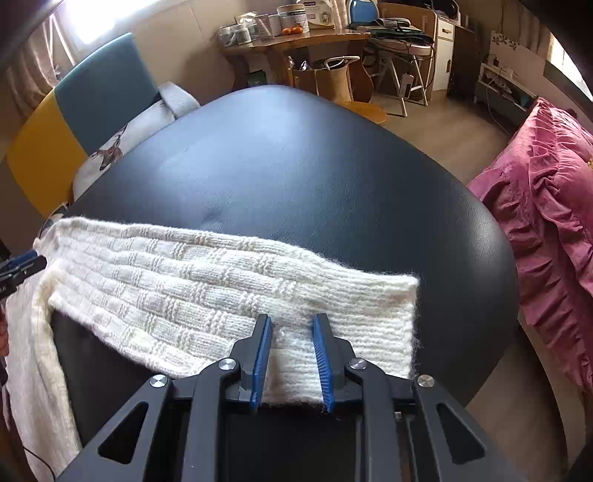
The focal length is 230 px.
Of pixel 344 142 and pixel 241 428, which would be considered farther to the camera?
pixel 344 142

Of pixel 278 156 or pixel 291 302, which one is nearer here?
pixel 291 302

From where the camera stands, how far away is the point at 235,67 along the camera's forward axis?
838 mm

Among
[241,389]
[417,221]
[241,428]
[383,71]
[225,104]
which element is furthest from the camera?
[383,71]

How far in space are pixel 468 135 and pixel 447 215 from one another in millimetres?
1531

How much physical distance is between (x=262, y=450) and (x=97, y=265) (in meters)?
0.224

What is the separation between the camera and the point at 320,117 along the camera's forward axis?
0.243 metres

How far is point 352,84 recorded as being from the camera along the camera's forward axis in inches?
32.55

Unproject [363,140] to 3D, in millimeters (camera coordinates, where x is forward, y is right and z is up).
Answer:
(210, 76, 124)

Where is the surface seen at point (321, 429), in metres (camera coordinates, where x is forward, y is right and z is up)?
(0.108, 0.018, -0.103)

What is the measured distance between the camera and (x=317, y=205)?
17.7 centimetres

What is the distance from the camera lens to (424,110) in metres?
1.142

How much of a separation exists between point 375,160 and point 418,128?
1.283 m

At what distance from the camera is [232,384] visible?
2.75 inches

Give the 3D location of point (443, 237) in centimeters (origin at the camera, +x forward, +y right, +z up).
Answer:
(14.8, 11.7, 1.6)

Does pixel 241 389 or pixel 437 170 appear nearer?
pixel 241 389

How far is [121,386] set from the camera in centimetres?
13.2

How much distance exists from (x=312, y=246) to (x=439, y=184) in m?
0.136

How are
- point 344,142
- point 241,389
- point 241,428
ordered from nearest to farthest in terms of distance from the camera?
point 241,389 < point 241,428 < point 344,142

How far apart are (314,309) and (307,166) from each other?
138 mm

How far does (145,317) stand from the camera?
0.446 ft

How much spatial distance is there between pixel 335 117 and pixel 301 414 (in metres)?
0.298

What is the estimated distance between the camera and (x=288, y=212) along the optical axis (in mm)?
179
